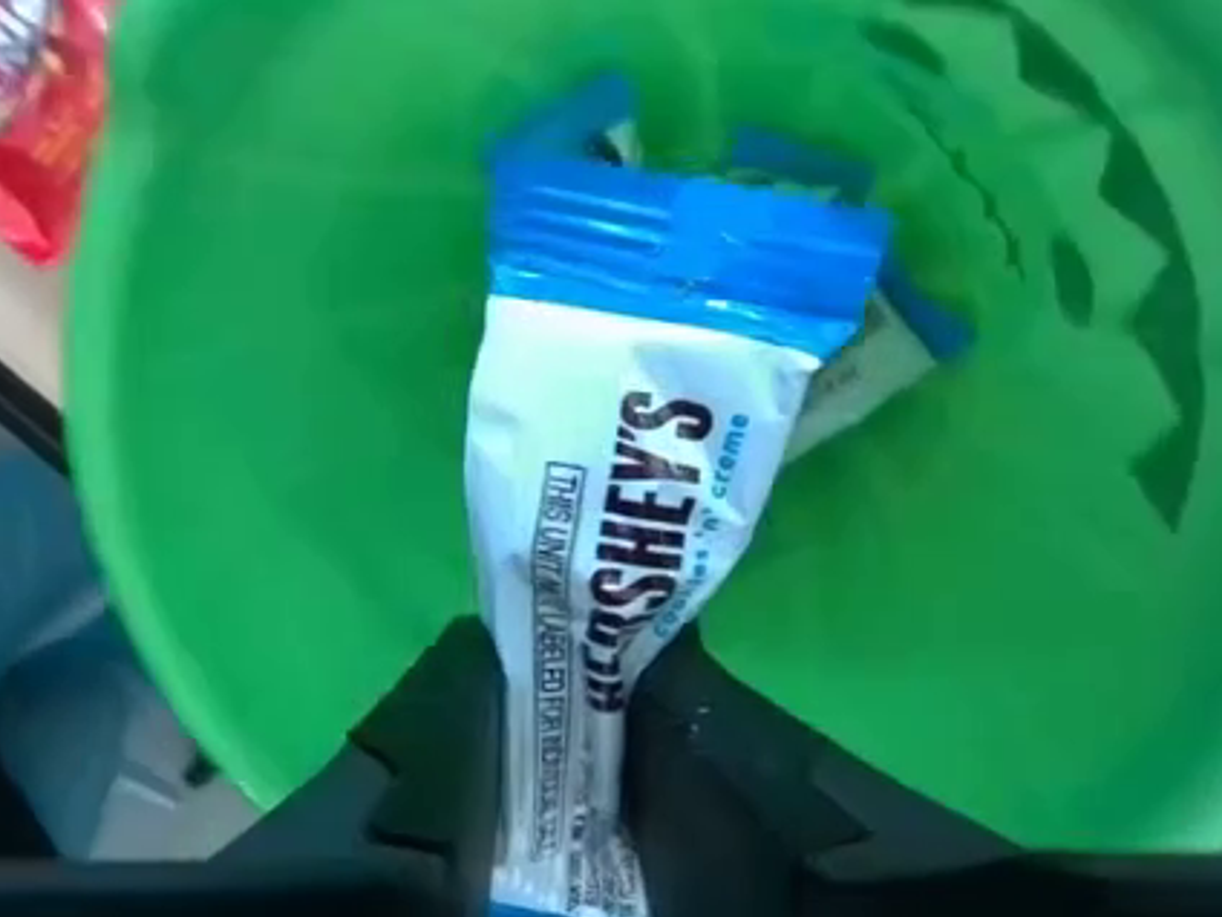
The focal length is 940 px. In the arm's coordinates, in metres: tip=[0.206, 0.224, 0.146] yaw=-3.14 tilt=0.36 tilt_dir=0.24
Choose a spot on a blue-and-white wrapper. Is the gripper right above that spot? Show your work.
Blue-and-white wrapper: pixel (626, 506)
Where the gripper would land: (582, 672)
Gap right in the picture: about 0.006 m
Gap up in the picture: about 0.027 m
Picture right, in the arm's axes = (cos(yaw), sin(yaw)) = (cos(-3.14), sin(-3.14)) = (-1.000, -0.002)
Picture up, in the arm's axes = (-sin(yaw), cos(yaw)) = (0.002, -1.000)
Move = gap right * picture right + gap up * picture up = 0.006 * (-1.000, -0.002) + 0.027 * (0.002, -1.000) = (-0.006, -0.027) m
Target = tip + move = (0.206, 0.224) + (-0.006, -0.027) = (0.200, 0.197) m
Distance to move = sqrt((-0.006)^2 + (-0.027)^2) = 0.028 m
Lined up (within 0.02 m)? 0.028 >= 0.02, so no
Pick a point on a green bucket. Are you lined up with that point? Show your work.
Green bucket: pixel (1015, 433)
Where the gripper would land: (582, 672)
Gap right in the picture: about 0.055 m
Gap up in the picture: about 0.006 m
Picture right, in the arm's axes = (cos(yaw), sin(yaw)) = (cos(-3.14), sin(-3.14)) = (-1.000, -0.002)
Picture up, in the arm's axes = (-sin(yaw), cos(yaw)) = (0.002, -1.000)
Move = gap right * picture right + gap up * picture up = 0.055 * (-1.000, -0.002) + 0.006 * (0.002, -1.000) = (-0.055, -0.006) m
Target = tip + move = (0.206, 0.224) + (-0.055, -0.006) = (0.151, 0.218) m
Distance to move = sqrt((-0.055)^2 + (-0.006)^2) = 0.055 m
Lined up (within 0.02 m)? 0.055 >= 0.02, so no
